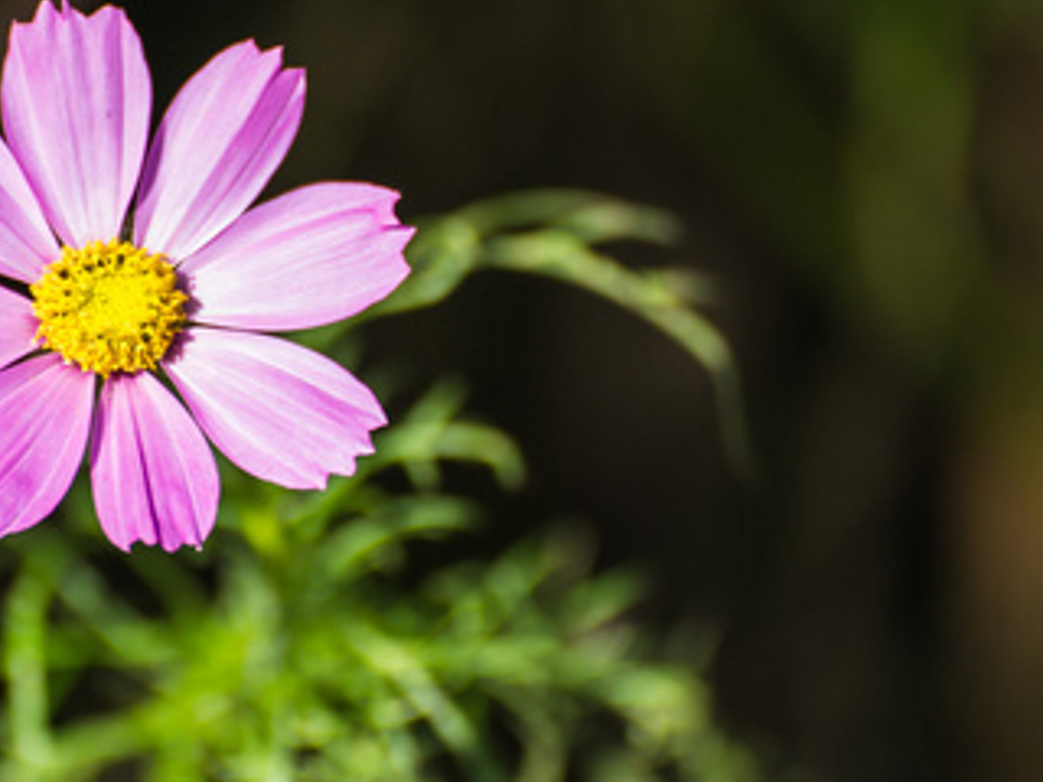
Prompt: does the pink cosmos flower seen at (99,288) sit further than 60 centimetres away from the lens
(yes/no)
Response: No

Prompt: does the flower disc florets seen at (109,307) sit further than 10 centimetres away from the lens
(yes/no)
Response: Yes

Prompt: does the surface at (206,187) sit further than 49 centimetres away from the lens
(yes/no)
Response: No

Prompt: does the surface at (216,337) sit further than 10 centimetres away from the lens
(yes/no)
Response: Yes

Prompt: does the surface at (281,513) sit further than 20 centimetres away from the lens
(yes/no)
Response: Yes

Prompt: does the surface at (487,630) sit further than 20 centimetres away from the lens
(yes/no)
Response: Yes

